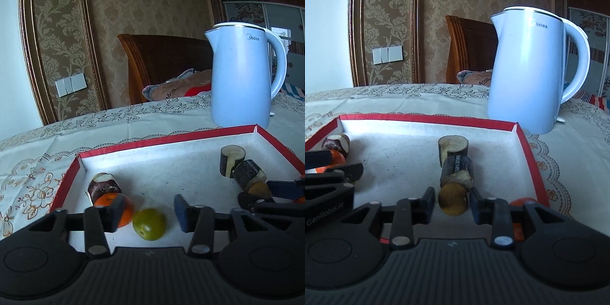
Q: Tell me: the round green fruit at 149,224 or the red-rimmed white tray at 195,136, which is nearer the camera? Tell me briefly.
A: The round green fruit, I think.
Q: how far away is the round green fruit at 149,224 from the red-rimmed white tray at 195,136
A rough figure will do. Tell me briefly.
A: Roughly 17 cm in a straight line.
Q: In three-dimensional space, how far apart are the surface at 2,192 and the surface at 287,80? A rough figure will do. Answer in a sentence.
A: I get 386 cm.
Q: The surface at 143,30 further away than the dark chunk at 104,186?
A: Yes
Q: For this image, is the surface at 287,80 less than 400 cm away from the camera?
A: Yes
